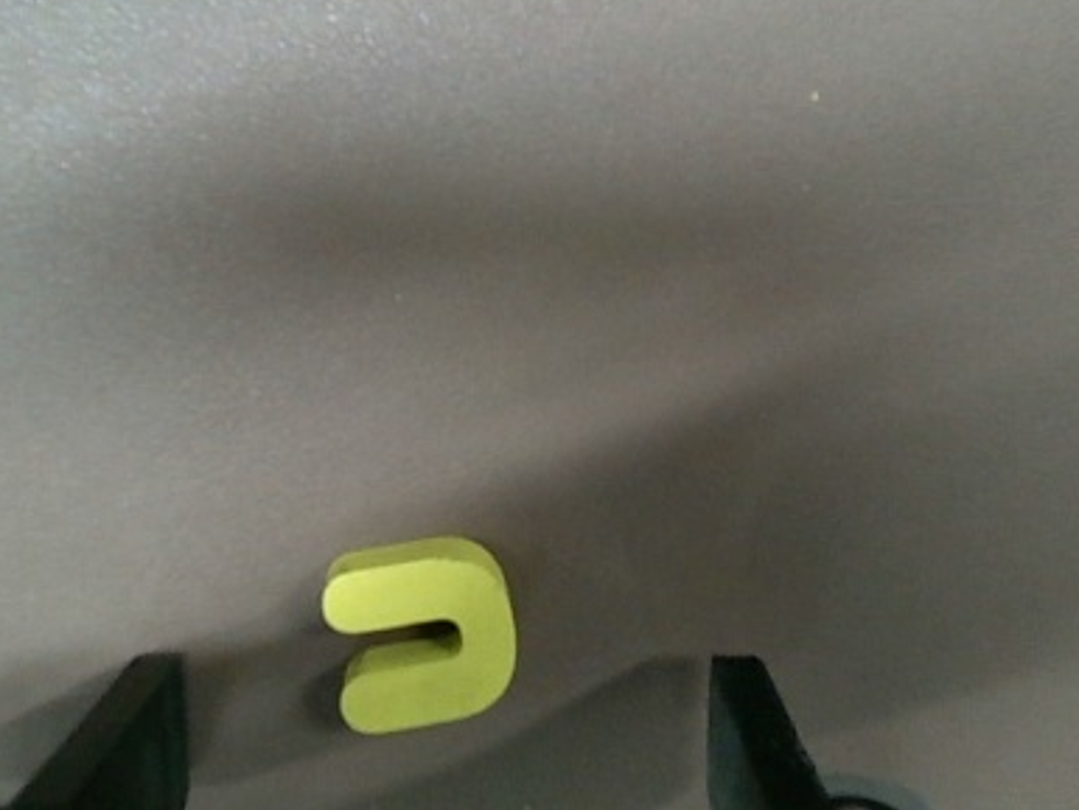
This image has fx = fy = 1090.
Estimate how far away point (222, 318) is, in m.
0.14
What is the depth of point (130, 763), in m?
0.13
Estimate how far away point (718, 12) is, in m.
0.14
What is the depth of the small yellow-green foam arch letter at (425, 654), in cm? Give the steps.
Real span ≈ 2.5 cm
Opposite edges: (406, 542), (437, 724)
Apparent span = √((437 - 406)² + (724 - 542)²) = 185 px
Depth = focal length · real span / apparent span = 1090 · 2.5 / 185 = 14.7 cm
